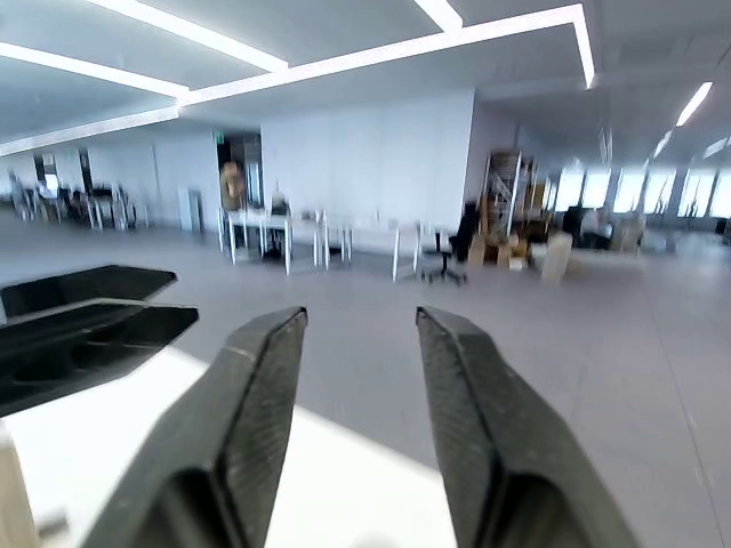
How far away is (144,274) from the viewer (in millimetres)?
212

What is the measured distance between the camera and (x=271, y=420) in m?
0.07

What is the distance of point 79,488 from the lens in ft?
1.28

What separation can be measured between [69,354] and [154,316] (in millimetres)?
35

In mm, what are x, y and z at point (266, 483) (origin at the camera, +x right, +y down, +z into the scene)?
(-19, 37, 68)

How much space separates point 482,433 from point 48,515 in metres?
0.50

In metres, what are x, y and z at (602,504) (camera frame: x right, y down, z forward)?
(0.035, 0.031, 0.050)

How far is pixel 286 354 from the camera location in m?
0.08

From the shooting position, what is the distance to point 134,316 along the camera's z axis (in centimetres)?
16.0

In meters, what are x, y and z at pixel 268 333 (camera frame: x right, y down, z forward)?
(-0.021, 0.009, 0.076)

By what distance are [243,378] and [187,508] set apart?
2.3 centimetres

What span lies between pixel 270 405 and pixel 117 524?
0.03 m

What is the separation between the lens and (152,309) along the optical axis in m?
0.17

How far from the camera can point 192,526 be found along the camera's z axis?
61 mm

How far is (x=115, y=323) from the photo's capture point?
0.16 metres

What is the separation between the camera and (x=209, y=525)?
62 mm

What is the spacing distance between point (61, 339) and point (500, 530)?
17.0 cm
